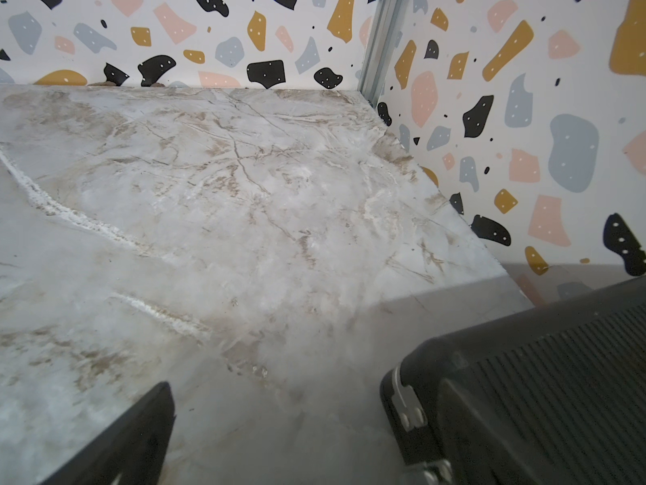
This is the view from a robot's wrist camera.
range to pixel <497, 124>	30 cm.
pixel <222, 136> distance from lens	29 cm.
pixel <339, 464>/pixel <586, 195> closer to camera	Pixel <339, 464>.
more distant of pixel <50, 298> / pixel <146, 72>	Pixel <146, 72>.
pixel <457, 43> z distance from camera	33 cm.
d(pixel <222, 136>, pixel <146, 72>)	16 cm.
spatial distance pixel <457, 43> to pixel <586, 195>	21 cm.
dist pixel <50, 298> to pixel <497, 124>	40 cm.
